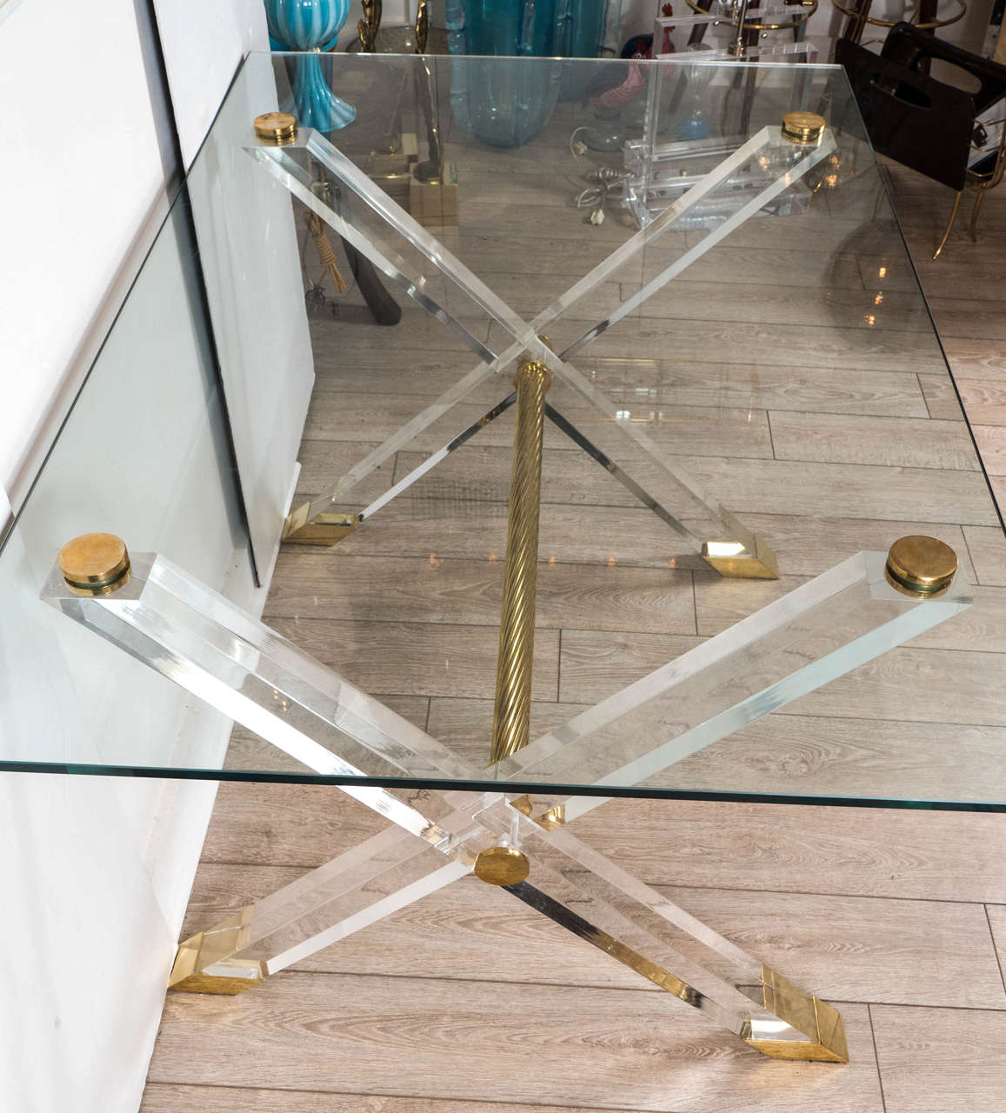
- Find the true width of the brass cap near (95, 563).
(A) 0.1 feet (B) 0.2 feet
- B
